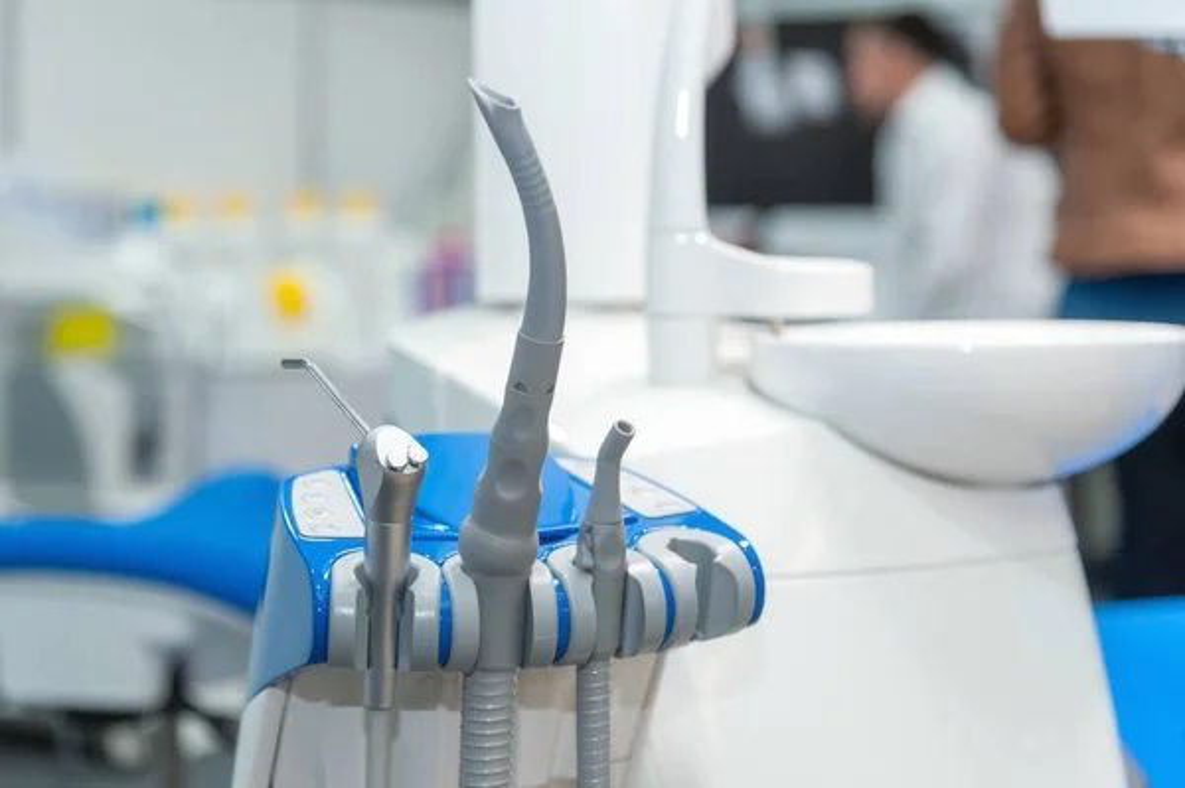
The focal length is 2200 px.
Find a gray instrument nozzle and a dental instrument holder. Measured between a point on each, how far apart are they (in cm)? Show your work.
Gray instrument nozzle: pixel (522, 407), depth: about 89.4 cm
Dental instrument holder: pixel (443, 593), depth: about 90.3 cm
Difference across the image: about 8.3 cm
Depth difference = 90.3 - 89.4 = 0.9 cm
Distance = sqrt(difference across the image^2 + depth difference^2) = sqrt(8.3^2 + 0.9^2) = 8.3 cm
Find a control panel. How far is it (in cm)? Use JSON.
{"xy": [326, 506], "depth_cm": 94.6}
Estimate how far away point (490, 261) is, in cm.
128.2
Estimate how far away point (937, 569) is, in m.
1.07
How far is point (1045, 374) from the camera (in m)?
1.02
